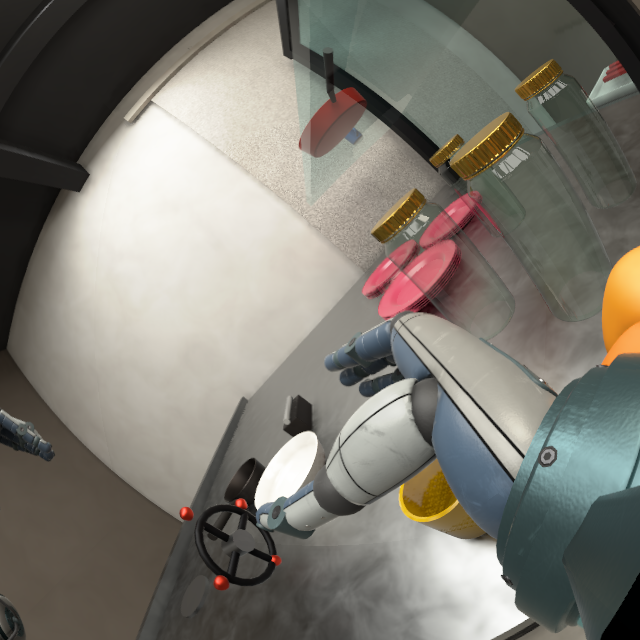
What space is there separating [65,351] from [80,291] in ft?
1.769

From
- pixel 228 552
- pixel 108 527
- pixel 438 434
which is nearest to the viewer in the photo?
pixel 438 434

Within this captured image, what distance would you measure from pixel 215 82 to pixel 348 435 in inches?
78.36

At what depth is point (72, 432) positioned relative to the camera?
175.6 cm

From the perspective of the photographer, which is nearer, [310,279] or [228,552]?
[228,552]

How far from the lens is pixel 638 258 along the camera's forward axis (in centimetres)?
7.8

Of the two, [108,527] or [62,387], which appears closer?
[108,527]

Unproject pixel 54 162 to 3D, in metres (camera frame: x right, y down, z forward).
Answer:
(-1.591, -0.944, 1.003)

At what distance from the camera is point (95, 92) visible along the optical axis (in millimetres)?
1000

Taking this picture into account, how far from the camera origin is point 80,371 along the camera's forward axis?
1638mm

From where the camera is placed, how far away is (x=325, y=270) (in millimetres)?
1550

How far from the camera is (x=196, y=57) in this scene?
1.187 m

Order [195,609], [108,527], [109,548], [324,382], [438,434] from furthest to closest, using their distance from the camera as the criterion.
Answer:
1. [108,527]
2. [109,548]
3. [324,382]
4. [195,609]
5. [438,434]

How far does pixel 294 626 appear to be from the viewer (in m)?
0.205

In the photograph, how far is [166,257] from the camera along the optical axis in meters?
1.504

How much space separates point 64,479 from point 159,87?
2.938 meters

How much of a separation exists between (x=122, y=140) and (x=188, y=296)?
120.4 cm

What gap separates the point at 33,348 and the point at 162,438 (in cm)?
147.1

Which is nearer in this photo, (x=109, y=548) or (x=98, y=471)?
(x=109, y=548)

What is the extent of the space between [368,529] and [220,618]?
350 millimetres

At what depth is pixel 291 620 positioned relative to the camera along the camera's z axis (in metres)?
0.217

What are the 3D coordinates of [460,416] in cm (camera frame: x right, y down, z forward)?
(3.4, 2.3, 6.1)

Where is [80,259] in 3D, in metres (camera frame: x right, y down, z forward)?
(-1.657, -0.418, 1.473)
